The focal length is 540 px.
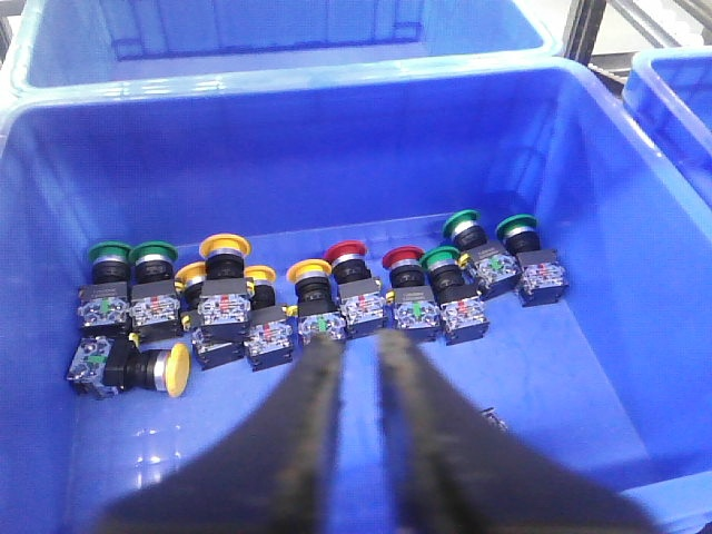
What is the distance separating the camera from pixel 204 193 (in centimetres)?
45.2

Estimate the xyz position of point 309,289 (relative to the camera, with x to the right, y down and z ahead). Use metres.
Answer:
(-0.038, 0.039, 0.442)

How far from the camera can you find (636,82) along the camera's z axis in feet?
1.414

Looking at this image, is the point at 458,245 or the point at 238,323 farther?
the point at 458,245

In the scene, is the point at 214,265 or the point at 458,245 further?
the point at 458,245

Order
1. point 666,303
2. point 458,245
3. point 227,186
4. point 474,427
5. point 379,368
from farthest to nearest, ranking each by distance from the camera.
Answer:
point 458,245 → point 227,186 → point 666,303 → point 379,368 → point 474,427

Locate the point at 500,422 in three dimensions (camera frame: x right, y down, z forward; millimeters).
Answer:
(104, 131, 399)

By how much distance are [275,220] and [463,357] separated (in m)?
0.202

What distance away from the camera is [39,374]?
34.4cm

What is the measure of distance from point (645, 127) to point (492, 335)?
0.204 meters

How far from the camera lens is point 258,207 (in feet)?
1.566

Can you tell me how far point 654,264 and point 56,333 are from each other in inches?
15.93

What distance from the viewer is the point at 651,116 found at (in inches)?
16.55

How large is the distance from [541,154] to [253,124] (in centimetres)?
25.1

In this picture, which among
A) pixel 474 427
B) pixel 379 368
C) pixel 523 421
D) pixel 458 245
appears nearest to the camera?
pixel 474 427

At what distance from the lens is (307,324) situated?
42.2cm

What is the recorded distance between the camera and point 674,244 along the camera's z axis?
1.123 ft

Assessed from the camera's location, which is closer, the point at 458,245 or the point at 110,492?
the point at 110,492

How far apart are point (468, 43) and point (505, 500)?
1.964 feet

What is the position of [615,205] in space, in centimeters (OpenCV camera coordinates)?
(18.6, -2.7, 39.4)

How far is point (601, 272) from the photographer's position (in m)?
0.421

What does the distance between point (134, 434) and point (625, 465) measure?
346 millimetres

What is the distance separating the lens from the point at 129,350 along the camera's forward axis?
0.397 metres
